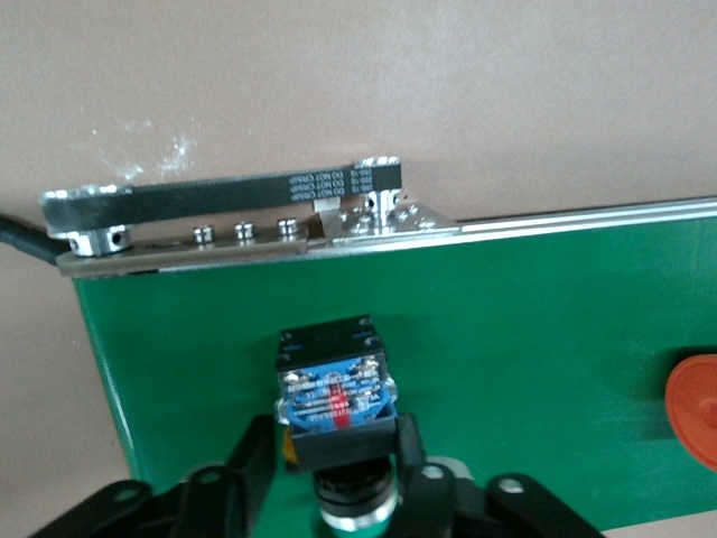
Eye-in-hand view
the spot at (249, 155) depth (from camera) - 200 mm.
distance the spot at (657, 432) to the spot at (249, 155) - 221 mm.
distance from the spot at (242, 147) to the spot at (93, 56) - 68 mm.
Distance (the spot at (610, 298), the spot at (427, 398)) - 81 mm.
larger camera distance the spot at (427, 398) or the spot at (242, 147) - The spot at (242, 147).
